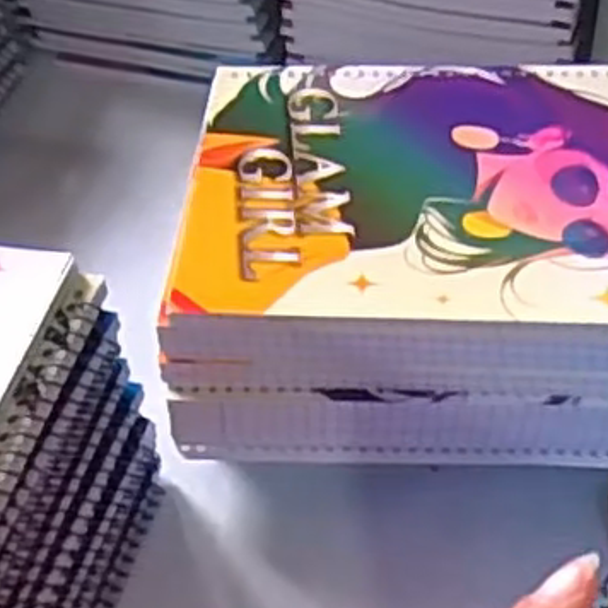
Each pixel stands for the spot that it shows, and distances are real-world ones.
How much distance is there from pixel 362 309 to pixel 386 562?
0.11m

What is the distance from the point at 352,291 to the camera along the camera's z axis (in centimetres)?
39.4

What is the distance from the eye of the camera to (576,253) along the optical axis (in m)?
0.40

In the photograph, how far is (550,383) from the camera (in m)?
0.39

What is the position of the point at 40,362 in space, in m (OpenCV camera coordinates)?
(-0.082, 0.018, 0.334)

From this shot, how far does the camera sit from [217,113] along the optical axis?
46.5 cm

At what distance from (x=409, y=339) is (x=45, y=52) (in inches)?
13.54

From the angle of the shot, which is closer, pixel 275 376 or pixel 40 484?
pixel 40 484

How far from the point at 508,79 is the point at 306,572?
225 mm

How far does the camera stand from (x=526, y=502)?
0.43 meters

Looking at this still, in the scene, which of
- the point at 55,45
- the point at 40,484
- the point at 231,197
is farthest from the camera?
the point at 55,45

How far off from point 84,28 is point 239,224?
0.25 metres

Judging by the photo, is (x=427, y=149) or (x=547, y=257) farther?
(x=427, y=149)

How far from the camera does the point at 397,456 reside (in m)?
0.43

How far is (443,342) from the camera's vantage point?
1.277ft

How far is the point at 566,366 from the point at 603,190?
3.05 inches

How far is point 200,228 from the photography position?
1.368 ft

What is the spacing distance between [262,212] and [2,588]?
6.73 inches

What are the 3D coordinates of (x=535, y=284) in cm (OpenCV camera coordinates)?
(8.4, -0.7, 39.1)

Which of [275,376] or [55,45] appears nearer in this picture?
[275,376]

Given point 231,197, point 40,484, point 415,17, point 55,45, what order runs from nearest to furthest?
point 40,484 → point 231,197 → point 415,17 → point 55,45

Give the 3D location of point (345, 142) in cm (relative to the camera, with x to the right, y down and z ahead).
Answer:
(1.8, -6.8, 44.7)

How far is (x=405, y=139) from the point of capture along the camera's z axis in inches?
17.54
